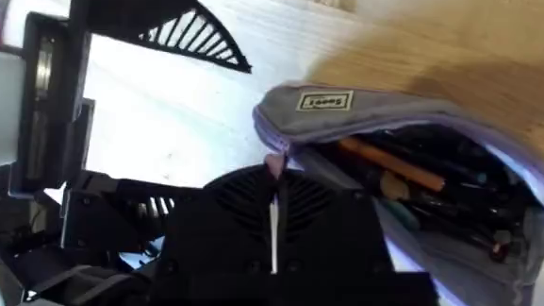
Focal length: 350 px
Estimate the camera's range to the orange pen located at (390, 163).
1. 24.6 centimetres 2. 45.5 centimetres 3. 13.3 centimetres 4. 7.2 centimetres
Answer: 1
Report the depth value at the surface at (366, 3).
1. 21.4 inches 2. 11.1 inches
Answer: 2
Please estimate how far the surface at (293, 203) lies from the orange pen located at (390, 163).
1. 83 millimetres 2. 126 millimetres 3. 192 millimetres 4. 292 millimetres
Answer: 2
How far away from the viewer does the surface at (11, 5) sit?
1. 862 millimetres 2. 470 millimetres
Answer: 2
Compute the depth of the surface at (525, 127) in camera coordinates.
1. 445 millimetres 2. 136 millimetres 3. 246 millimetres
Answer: 3
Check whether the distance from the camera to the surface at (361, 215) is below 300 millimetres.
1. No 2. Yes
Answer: 2
